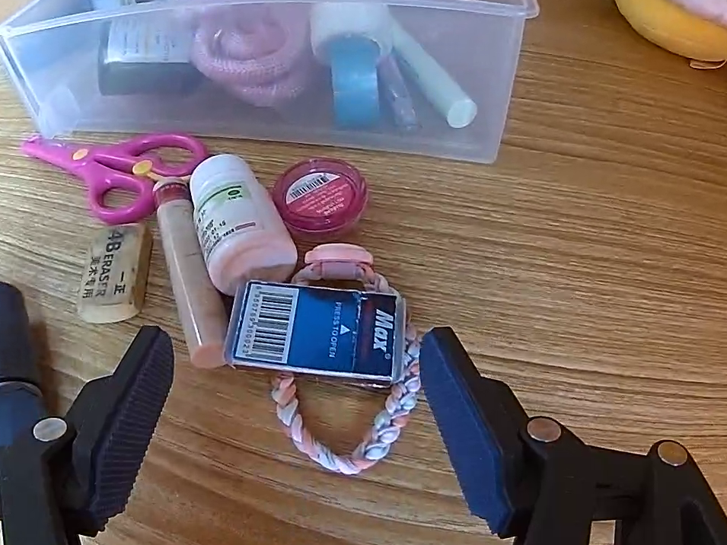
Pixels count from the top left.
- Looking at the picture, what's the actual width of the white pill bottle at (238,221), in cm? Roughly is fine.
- 3 cm.
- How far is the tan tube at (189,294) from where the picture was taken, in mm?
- 148 mm.
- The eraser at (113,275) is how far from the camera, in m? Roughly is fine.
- 0.16 m.
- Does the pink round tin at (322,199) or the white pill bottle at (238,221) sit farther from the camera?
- The pink round tin.
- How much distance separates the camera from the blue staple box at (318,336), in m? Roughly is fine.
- 0.13 m.
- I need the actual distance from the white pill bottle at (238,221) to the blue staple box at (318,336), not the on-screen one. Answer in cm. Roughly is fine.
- 4 cm.
